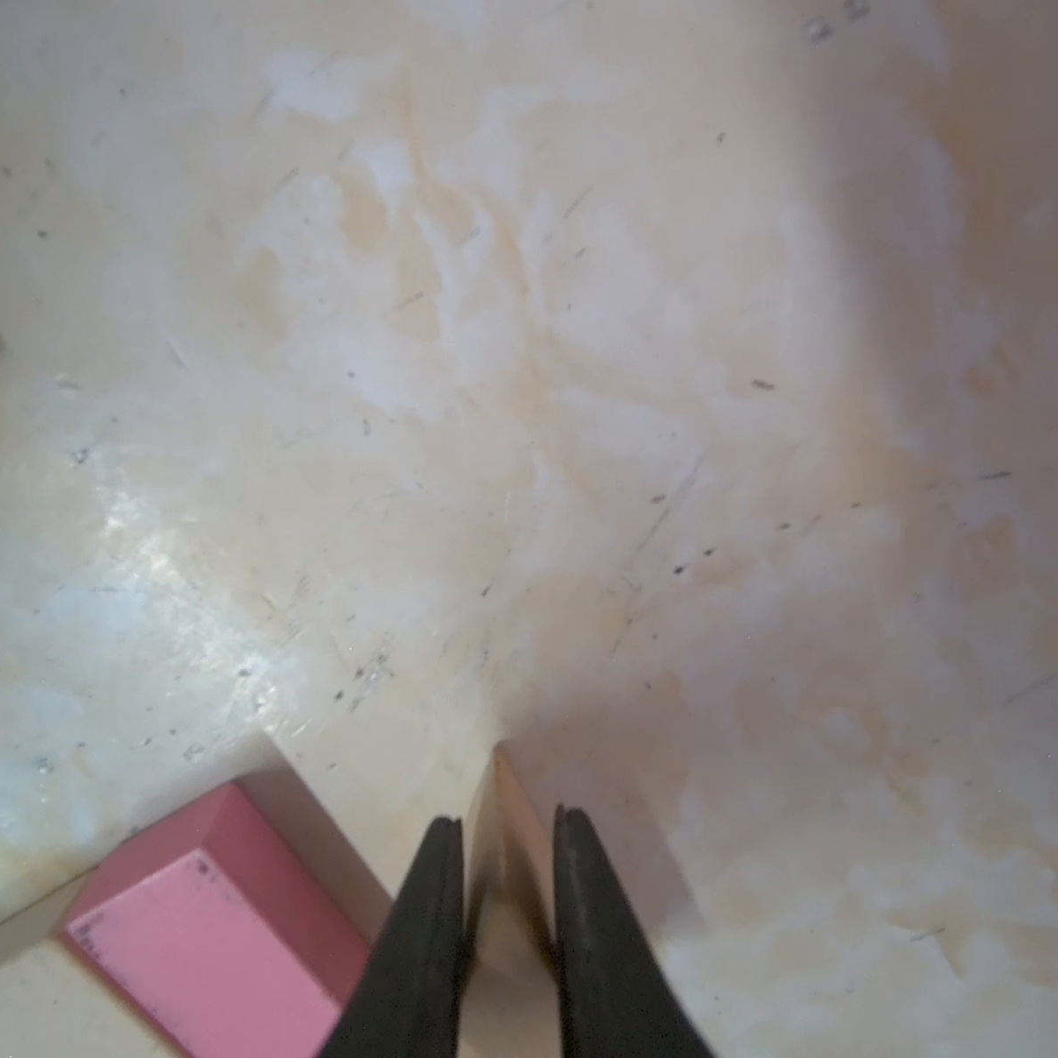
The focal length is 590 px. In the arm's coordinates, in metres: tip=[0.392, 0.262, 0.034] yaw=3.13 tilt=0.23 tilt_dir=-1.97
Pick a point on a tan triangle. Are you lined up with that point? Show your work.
Tan triangle: at (503, 788)
Where the gripper would land: (499, 767)
Offset right in the image ≈ 0.000 m
Offset up in the image ≈ -0.004 m
Image right, in the arm's axes = (cos(yaw), sin(yaw)) = (cos(3.13), sin(3.13)) = (-1.000, 0.012)
Image up, in the arm's axes = (-sin(yaw), cos(yaw)) = (-0.012, -1.000)
Move = offset right × image right + offset up × image up = 0.000 × (-1.000, 0.012) + (-0.004) × (-0.012, -1.000) = (0.000, 0.004) m
Target = tip + move = (0.392, 0.262) + (0.000, 0.004) = (0.392, 0.266) m
Length of the move = √(0.000² + 0.004²) = 0.004 m
Lined up (within 0.02 m)? 0.004 < 0.02, so yes
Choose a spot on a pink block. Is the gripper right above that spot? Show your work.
Pink block: at (219, 934)
Where the gripper would land: (499, 767)
Offset right in the image ≈ -0.050 m
Offset up in the image ≈ -0.020 m
Image right, in the arm's axes = (cos(yaw), sin(yaw)) = (cos(3.13), sin(3.13)) = (-1.000, 0.012)
Image up, in the arm's axes = (-sin(yaw), cos(yaw)) = (-0.012, -1.000)
Move = offset right × image right + offset up × image up = -0.050 × (-1.000, 0.012) + (-0.020) × (-0.012, -1.000) = (0.050, 0.019) m
Target = tip + move = (0.392, 0.262) + (0.050, 0.019) = (0.442, 0.281) m
Length of the move = √(0.050² + 0.019²) = 0.053 m
Lined up (within 0.02 m)? 0.053 ≥ 0.02, so no
